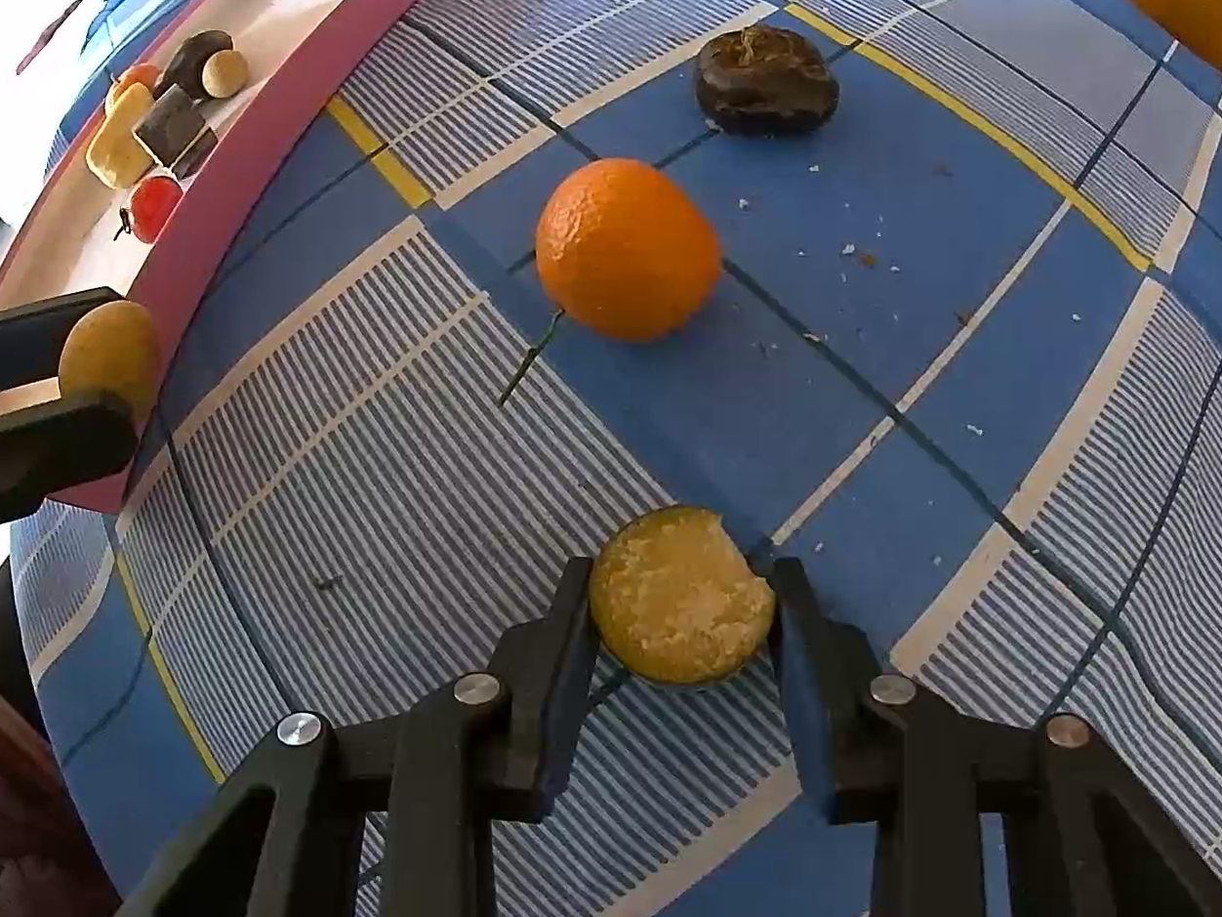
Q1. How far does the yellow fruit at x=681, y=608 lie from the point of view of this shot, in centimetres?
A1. approximately 10.1 centimetres

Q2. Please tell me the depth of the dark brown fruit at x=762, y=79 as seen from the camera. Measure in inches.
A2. approximately 6.0 inches

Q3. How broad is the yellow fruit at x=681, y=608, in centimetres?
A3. approximately 2.9 centimetres

